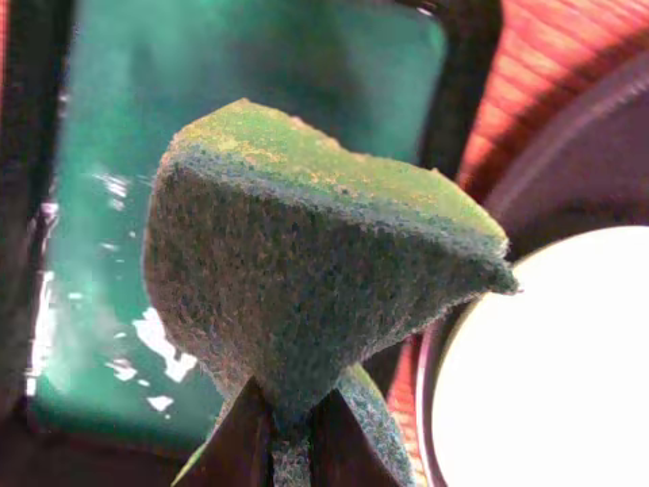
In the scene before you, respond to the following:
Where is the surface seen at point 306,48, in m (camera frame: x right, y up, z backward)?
(-0.009, 0.092, -0.206)

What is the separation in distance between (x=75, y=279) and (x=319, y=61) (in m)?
0.16

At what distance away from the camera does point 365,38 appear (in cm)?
20.9

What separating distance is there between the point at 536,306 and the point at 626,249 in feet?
0.18

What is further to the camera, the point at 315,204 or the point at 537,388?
the point at 537,388

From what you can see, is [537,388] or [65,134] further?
[537,388]

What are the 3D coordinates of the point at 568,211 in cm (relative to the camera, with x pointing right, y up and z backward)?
(12.7, 1.7, -23.9)

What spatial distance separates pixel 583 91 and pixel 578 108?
0.01 meters

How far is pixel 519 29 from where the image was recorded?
22.2 cm

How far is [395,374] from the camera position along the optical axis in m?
0.25

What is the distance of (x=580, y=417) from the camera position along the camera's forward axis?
26.5 cm

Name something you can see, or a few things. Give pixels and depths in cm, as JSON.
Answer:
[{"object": "green rectangular tray", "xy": [219, 61], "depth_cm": 20.1}, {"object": "plate", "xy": [592, 365], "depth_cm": 25.8}, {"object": "green sponge", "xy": [314, 257], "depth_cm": 7.3}, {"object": "black tray", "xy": [625, 135], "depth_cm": 23.6}]

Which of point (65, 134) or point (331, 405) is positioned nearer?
point (331, 405)

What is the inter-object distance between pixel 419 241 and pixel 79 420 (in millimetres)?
237

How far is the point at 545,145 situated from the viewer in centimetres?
22.8

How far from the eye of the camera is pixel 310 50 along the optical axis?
20.6 cm

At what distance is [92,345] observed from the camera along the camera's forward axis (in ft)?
0.73

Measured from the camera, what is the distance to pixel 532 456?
26.5 cm
